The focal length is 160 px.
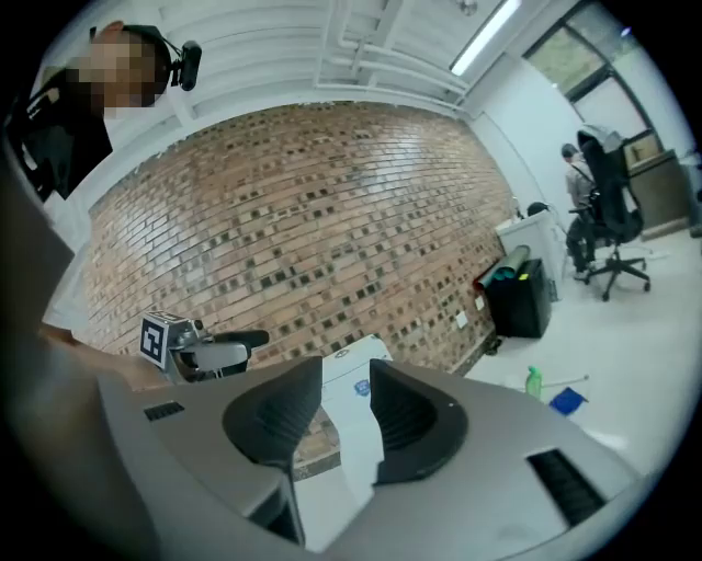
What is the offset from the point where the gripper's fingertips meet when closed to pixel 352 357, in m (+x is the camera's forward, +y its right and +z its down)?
(0.514, 0.036, 0.273)

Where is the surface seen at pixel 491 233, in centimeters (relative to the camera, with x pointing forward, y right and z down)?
(124.1, 138.9, -40.3)

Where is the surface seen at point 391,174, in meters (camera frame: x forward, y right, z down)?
(1.030, 0.319, -0.712)

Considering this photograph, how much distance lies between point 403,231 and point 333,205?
0.447 m

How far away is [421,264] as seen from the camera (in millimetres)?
971

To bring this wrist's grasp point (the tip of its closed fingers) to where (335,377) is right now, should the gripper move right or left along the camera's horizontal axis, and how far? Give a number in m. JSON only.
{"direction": "left", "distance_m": 0.033}

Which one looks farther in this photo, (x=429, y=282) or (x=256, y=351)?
(x=429, y=282)

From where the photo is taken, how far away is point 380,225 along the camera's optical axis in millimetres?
940

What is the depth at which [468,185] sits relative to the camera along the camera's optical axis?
126.6 cm

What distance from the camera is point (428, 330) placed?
917 millimetres

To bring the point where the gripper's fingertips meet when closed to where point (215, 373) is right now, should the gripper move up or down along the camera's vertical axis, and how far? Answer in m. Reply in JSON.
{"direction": "down", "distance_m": 0.108}

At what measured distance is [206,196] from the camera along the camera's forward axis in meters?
0.728

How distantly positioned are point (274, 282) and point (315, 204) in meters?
0.474

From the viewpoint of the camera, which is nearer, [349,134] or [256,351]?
[256,351]

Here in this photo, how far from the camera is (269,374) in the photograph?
0.071 meters

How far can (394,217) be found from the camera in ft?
3.196

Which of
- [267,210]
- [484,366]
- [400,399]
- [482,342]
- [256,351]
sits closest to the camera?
[400,399]

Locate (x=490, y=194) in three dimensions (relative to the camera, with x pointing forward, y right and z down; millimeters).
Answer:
(1369, 1610, -908)

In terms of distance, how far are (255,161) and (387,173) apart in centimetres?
87.5

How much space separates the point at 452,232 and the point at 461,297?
0.479 meters

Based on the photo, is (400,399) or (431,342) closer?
(400,399)

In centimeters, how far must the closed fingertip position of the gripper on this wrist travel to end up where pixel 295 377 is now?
3.4

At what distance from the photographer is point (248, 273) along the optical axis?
28.89 inches

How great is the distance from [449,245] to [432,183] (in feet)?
1.730

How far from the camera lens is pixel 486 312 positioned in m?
1.074

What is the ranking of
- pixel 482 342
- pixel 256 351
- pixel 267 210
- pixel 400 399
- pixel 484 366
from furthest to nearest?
pixel 482 342, pixel 484 366, pixel 267 210, pixel 256 351, pixel 400 399

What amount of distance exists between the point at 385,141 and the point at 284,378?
1556 mm
